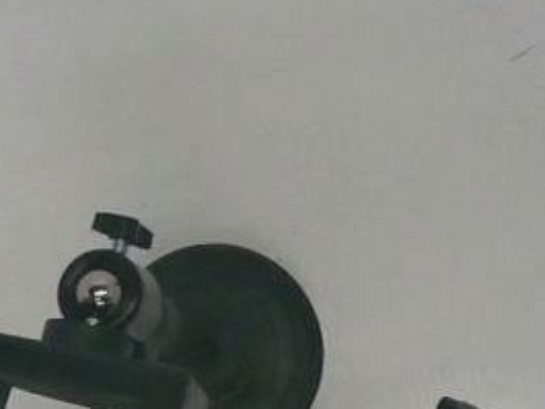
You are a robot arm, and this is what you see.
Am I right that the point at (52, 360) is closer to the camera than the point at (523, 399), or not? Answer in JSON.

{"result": true}

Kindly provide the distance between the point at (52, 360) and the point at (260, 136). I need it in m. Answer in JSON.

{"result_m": 0.239}

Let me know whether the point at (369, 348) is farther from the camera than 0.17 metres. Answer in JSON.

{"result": true}

